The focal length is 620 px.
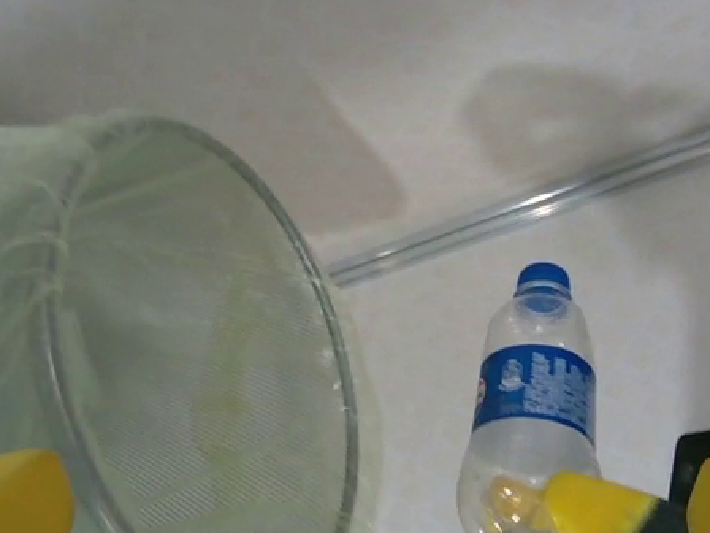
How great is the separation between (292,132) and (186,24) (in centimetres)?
17.5

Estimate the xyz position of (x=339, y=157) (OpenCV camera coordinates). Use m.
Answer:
(-0.017, -0.128, 0.741)

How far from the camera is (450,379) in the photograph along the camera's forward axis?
2.857ft

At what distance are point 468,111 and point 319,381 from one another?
0.390 m

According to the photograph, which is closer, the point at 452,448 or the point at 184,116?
the point at 184,116

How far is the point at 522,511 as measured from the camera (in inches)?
9.77

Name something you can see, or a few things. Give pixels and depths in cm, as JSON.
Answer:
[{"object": "held bottle", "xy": [531, 391], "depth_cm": 28.3}]

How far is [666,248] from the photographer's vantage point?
800 mm

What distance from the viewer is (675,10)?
0.596m

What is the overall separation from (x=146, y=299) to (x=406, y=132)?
1.226 ft

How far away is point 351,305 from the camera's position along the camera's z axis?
0.987 meters

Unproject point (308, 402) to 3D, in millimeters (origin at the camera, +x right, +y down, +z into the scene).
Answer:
(-33, 96, 439)

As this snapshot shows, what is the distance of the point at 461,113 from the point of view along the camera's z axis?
696 millimetres

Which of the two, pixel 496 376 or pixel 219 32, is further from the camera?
pixel 219 32

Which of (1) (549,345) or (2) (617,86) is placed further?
(2) (617,86)

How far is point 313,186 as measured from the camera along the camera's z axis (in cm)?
79.0

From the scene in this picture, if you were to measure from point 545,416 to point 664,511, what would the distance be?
0.212ft

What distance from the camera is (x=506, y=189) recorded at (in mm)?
863
